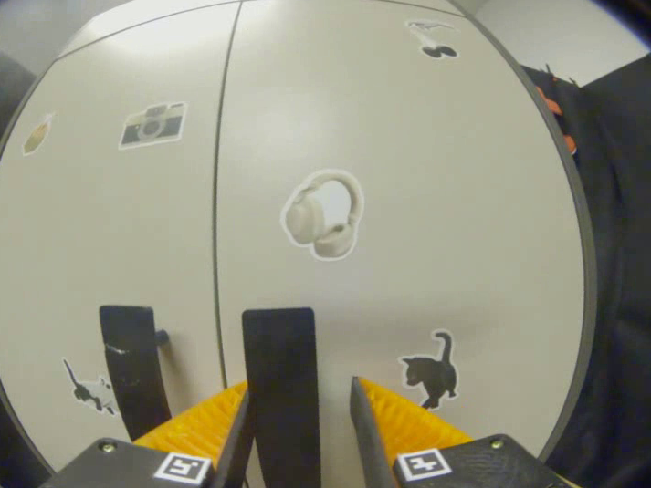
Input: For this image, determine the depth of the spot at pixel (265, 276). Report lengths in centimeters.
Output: The depth is 15.5 centimeters.
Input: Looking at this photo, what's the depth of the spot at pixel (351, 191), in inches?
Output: The camera is 6.5 inches from the spot at pixel (351, 191).
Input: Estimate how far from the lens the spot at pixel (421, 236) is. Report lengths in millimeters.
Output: About 164 millimeters from the camera.
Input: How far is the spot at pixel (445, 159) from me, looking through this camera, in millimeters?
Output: Roughly 174 millimeters from the viewpoint.
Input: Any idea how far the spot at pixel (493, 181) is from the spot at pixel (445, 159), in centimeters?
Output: Roughly 3.9 centimeters in a straight line.
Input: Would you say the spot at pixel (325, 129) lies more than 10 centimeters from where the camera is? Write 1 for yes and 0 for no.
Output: 1
